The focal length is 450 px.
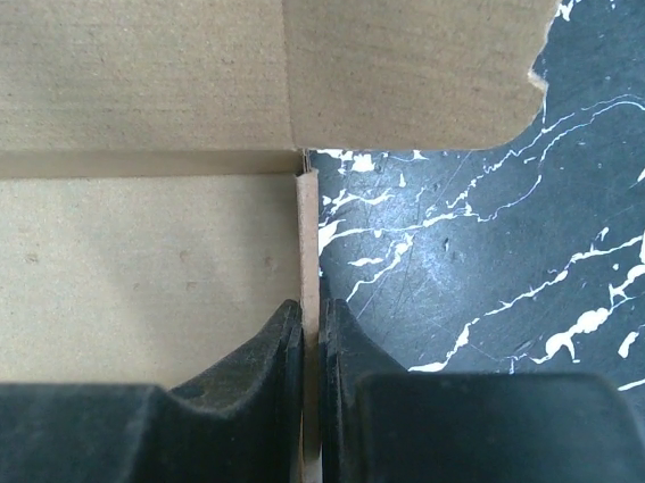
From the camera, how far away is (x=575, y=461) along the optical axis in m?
0.032

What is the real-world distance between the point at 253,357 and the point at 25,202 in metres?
0.110

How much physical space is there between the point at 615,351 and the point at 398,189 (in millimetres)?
112

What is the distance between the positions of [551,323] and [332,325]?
0.346 feet

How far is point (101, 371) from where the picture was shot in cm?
16.5

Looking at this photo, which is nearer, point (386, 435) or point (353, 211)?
point (386, 435)

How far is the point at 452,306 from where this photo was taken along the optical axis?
0.169m

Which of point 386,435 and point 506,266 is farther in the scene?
point 506,266

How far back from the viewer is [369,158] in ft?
0.525

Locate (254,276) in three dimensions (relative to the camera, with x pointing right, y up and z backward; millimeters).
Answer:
(-25, -13, -163)

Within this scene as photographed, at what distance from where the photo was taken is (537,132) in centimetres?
16.0

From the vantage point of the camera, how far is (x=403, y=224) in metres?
0.164

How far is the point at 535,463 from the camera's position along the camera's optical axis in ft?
0.105

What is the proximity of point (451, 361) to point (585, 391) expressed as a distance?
0.145m

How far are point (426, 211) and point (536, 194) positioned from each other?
0.042 meters

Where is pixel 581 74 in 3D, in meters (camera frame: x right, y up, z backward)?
(0.093, 0.060, -0.157)

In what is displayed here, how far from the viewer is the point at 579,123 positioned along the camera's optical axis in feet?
0.524

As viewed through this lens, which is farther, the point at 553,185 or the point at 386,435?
the point at 553,185

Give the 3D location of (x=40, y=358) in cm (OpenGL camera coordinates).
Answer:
(-10.2, -4.2, -16.2)

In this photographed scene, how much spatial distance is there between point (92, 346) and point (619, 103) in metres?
0.210

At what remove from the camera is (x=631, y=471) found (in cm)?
3.2
